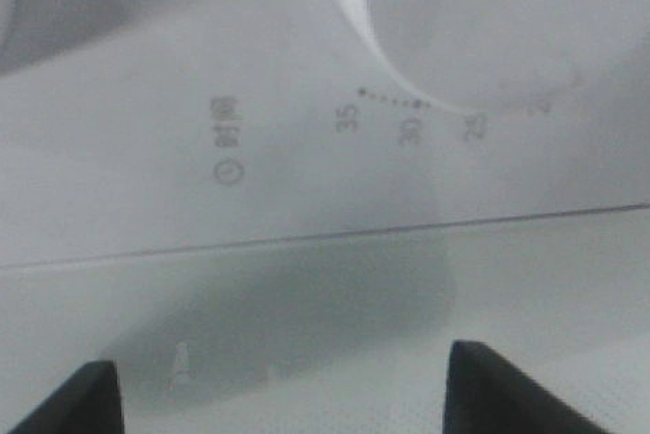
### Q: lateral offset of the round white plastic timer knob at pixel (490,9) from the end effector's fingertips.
About 0.023 m to the right, I think.

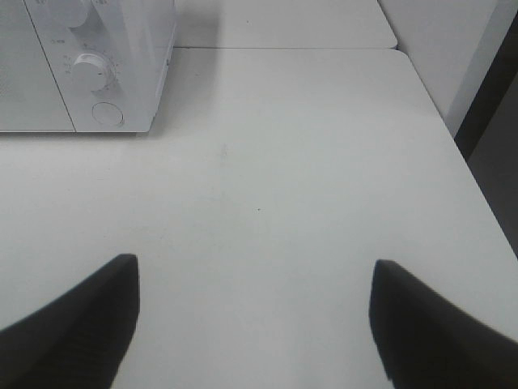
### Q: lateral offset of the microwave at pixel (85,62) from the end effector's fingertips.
About 0.172 m to the left, I think.

